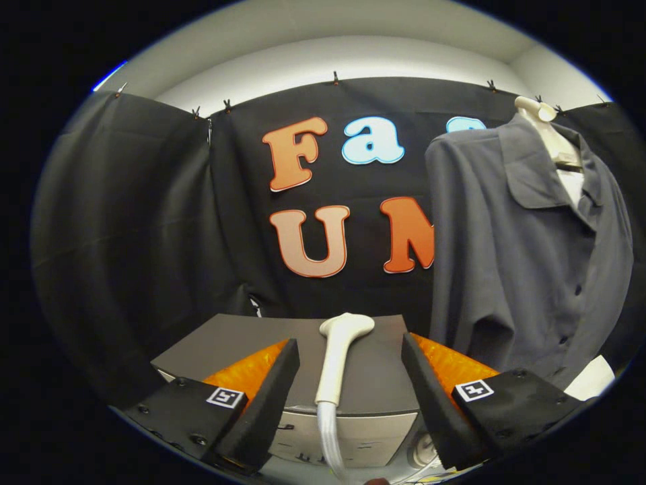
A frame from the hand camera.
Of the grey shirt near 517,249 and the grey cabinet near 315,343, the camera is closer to the grey shirt.
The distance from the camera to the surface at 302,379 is 29.7 centimeters.
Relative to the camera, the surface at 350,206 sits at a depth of 84.9 centimeters.
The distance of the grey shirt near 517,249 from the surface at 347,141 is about 80.7 centimeters.
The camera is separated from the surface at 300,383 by 28.6 centimeters.
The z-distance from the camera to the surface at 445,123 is 68.0 centimeters.
